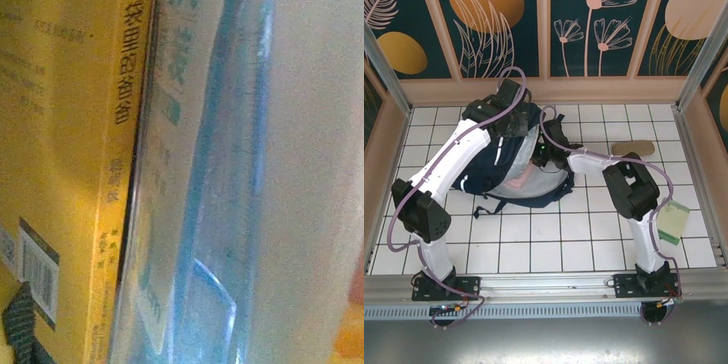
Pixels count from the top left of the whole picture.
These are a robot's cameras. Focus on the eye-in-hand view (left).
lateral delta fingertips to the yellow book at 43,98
It's 0.033 metres left.
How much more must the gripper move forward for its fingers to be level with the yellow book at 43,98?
Approximately 0.076 metres.
